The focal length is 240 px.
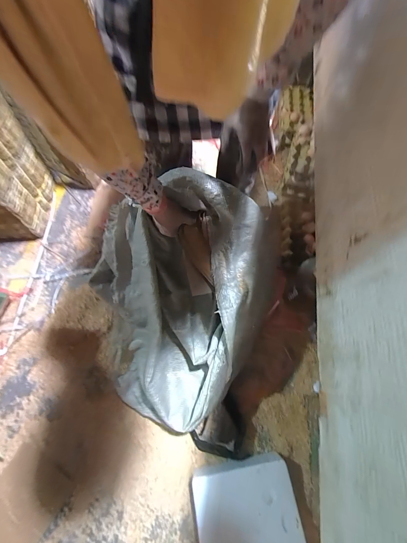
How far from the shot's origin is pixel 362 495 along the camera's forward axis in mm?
170

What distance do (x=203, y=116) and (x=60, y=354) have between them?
797mm

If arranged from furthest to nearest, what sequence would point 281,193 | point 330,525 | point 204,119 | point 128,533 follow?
point 281,193, point 128,533, point 204,119, point 330,525

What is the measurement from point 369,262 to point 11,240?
1.20 metres

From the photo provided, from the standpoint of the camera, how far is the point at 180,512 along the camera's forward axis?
64.0 cm

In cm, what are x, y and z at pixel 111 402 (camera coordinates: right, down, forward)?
(-27.5, 39.2, 72.5)

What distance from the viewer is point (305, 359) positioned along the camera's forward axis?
2.539 feet

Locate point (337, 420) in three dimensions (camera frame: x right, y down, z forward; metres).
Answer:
(0.118, 0.131, 0.212)

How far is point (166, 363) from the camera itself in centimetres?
68.6

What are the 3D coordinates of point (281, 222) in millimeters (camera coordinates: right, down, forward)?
(315, -197, 979)

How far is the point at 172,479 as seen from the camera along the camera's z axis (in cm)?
66.4

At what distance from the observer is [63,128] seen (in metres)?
0.21

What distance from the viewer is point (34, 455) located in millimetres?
672

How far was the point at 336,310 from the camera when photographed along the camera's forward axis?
245 mm

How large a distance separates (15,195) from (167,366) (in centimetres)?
74.0

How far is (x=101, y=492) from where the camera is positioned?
2.159 ft

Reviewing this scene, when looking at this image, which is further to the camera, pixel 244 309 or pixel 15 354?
pixel 15 354

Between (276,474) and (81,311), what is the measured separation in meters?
0.74

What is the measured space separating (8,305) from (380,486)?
1037mm

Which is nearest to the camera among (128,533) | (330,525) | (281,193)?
(330,525)

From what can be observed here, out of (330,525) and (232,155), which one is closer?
(330,525)

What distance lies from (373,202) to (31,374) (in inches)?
37.77

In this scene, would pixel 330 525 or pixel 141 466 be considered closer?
pixel 330 525
